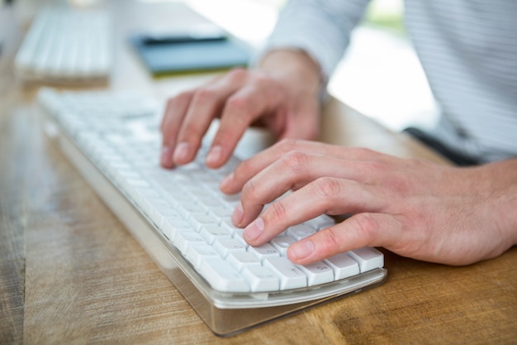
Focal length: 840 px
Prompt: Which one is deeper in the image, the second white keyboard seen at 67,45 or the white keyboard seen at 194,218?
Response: The second white keyboard

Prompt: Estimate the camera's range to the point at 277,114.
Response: Around 0.902 metres

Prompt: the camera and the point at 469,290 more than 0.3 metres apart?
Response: Yes

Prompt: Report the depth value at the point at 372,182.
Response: Around 0.688 metres

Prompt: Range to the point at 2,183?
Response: Around 0.812 metres

